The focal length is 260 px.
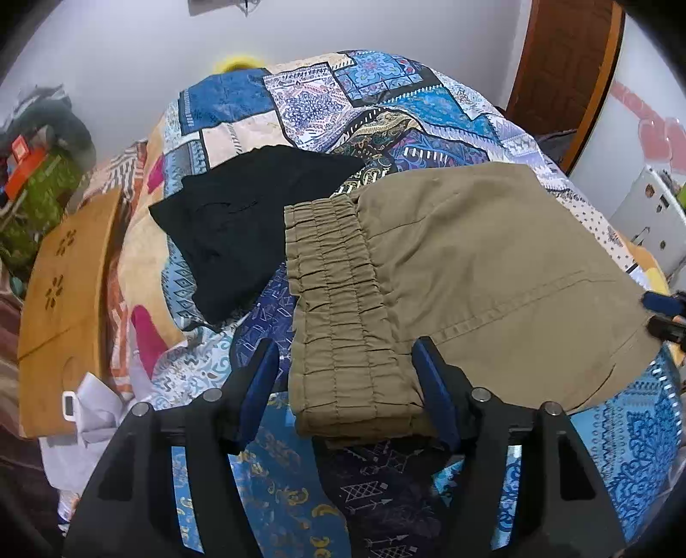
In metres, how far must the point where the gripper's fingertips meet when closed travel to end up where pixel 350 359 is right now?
0.02

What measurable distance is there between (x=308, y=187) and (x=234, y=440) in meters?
0.32

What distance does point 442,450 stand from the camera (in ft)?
0.32

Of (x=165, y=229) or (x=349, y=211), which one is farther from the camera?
(x=165, y=229)

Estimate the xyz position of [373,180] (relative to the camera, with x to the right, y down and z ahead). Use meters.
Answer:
(0.031, -0.104, 0.270)

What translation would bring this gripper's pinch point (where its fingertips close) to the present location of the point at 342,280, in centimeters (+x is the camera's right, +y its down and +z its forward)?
(-0.1, -3.3, 0.9)

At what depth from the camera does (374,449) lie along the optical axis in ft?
0.36

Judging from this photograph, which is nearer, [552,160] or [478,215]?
[478,215]

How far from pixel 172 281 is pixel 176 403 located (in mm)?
133

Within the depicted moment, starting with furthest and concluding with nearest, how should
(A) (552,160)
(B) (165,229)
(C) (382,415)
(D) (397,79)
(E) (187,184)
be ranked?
(A) (552,160) → (D) (397,79) → (E) (187,184) → (B) (165,229) → (C) (382,415)

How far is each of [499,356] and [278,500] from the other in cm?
15.1

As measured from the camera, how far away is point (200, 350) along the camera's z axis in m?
0.23

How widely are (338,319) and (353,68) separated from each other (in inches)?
25.85

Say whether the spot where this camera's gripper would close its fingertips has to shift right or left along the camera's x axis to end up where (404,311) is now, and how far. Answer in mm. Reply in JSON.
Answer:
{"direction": "right", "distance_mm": 29}

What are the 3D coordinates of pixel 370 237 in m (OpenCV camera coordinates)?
(0.016, -0.024, 0.158)

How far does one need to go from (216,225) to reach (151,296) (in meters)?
0.13

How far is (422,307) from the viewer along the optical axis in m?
0.13

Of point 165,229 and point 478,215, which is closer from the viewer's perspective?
point 478,215

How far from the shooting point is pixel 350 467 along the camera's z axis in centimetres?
10.5

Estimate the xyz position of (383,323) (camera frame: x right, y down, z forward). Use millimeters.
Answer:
(18, 22, 122)

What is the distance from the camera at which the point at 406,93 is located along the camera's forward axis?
49.1 cm

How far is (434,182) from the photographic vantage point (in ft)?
0.58

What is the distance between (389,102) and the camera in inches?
19.68

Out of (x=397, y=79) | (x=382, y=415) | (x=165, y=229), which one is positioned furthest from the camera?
(x=397, y=79)

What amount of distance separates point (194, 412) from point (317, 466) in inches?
3.08

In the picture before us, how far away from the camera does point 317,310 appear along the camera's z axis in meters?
0.13

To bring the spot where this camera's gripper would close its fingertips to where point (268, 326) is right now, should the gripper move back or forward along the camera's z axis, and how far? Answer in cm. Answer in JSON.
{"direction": "forward", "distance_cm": 7.6}
